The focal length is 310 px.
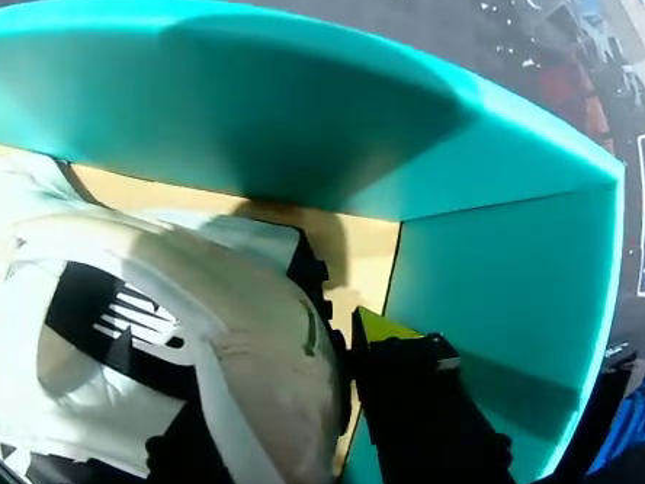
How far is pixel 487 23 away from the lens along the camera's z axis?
0.21 metres

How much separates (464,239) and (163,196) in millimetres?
151

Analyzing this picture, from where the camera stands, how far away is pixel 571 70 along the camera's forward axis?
0.779ft

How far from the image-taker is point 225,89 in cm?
4.9

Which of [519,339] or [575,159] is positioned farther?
[519,339]

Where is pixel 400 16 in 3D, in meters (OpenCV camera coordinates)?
(0.062, -0.173, 0.188)

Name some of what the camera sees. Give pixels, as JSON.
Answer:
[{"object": "shoe", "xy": [148, 298]}]

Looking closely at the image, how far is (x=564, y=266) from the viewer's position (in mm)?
67

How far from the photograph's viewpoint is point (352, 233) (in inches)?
6.80

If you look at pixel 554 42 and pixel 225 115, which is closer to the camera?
pixel 225 115

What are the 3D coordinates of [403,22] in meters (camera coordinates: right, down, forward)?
(0.064, -0.168, 0.188)

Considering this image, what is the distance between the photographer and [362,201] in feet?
0.42

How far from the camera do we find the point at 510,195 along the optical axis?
0.273 feet

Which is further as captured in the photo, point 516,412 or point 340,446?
point 340,446

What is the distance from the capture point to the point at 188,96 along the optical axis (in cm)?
5.2

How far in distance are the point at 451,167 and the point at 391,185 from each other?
0.092 ft

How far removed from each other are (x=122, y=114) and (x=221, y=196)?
9.5 cm

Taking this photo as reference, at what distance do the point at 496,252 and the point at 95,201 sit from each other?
0.664 feet
